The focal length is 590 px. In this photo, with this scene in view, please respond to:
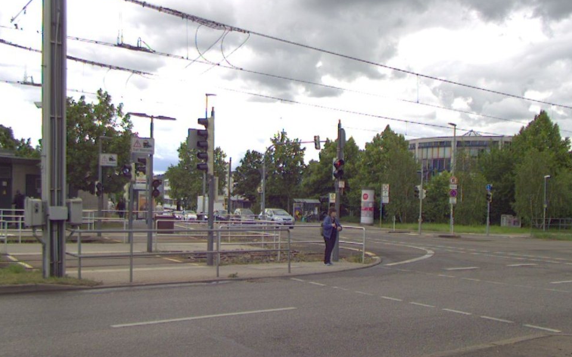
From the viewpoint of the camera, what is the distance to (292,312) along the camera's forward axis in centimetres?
830

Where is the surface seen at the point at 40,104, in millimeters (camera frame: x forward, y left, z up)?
(10857, 4660, 1354)

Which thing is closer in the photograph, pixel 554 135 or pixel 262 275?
pixel 262 275

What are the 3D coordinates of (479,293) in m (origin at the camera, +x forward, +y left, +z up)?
(10.73, -3.45, -1.99)

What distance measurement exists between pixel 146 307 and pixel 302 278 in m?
4.53

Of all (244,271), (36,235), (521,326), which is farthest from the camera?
(244,271)

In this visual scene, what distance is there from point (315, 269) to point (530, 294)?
4.74 m

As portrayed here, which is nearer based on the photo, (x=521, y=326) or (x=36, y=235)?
(x=521, y=326)

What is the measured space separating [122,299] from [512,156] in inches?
2571

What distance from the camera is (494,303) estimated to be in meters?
9.64

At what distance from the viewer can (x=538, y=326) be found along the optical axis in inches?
305

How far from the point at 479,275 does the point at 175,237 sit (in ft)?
43.1

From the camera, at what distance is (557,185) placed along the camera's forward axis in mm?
56591

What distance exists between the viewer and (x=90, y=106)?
32013 mm

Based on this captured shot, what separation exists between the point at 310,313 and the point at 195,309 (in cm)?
164

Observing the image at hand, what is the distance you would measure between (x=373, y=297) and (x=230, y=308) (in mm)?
2639

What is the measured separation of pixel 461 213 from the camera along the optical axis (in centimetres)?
5708

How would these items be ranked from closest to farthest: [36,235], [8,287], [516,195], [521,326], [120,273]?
[521,326]
[8,287]
[36,235]
[120,273]
[516,195]

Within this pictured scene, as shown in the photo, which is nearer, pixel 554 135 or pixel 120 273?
pixel 120 273

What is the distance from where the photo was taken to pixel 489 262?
17335 millimetres

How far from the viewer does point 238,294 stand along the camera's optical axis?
9644 millimetres

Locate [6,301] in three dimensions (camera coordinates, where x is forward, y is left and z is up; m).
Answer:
(8.22, 4.09, -1.73)

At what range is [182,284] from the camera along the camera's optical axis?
34.7 ft
